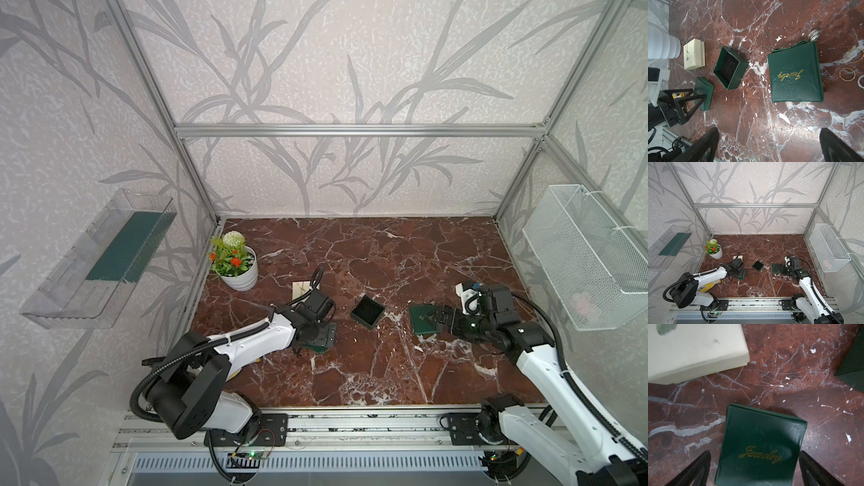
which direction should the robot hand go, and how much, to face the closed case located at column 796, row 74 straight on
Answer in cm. Right: 4.5 cm, up: 1.1 cm.
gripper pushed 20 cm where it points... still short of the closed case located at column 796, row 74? No.
